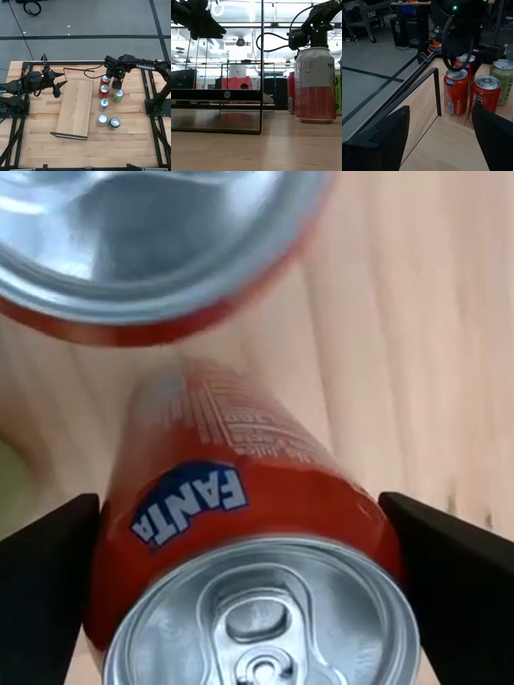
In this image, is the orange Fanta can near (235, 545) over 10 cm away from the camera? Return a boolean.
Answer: False
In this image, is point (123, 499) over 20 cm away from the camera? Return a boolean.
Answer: False
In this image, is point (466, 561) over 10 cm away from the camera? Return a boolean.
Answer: False
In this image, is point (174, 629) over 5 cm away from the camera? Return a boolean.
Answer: True
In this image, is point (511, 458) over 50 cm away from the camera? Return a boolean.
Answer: False
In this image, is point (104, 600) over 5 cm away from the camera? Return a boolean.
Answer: True
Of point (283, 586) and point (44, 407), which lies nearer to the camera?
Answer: Point (283, 586)
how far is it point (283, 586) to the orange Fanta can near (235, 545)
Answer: About 1.2 cm
